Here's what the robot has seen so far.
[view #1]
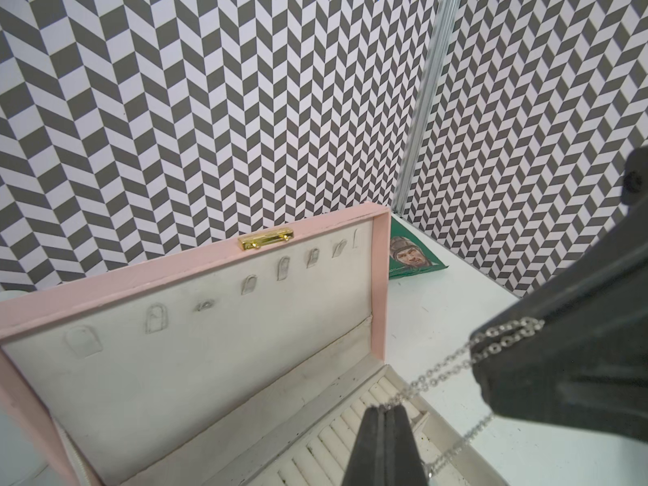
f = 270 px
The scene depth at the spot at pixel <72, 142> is 390 millimeters.
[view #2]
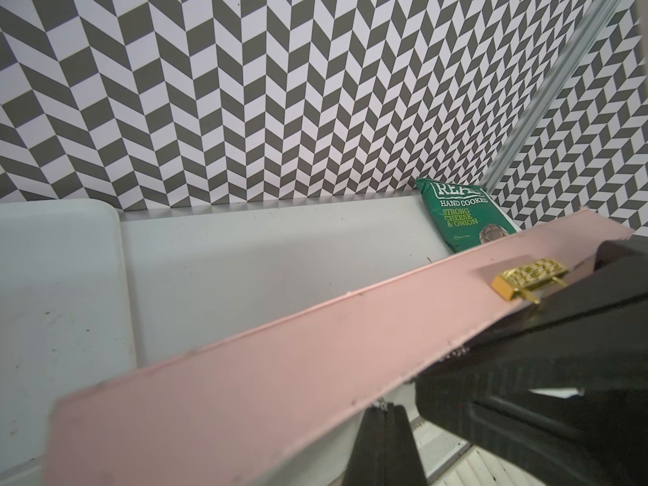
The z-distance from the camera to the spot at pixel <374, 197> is 551 millimeters.
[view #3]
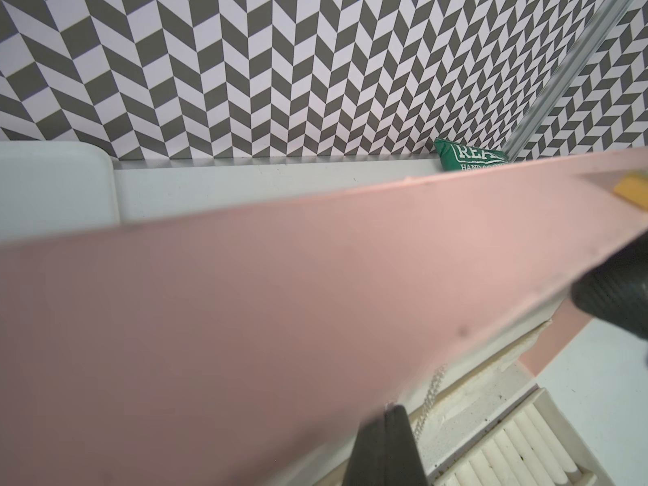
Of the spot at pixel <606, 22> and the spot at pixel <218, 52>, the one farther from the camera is the spot at pixel <606, 22>.
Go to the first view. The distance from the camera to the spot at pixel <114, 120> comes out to 399 millimeters.
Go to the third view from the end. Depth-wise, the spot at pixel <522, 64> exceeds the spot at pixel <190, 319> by 327 millimeters.
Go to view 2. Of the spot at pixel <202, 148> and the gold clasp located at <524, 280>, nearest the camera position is the gold clasp located at <524, 280>.
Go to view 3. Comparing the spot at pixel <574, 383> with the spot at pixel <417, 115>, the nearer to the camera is the spot at pixel <574, 383>.
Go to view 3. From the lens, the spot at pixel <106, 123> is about 341 millimeters away.
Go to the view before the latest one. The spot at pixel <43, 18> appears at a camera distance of 270 millimeters.
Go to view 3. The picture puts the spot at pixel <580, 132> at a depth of 512 millimeters.
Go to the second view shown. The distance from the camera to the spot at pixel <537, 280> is 80 millimeters.
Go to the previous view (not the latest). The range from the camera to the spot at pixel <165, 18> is 290 millimeters.
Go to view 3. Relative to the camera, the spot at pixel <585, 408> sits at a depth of 275 millimeters.
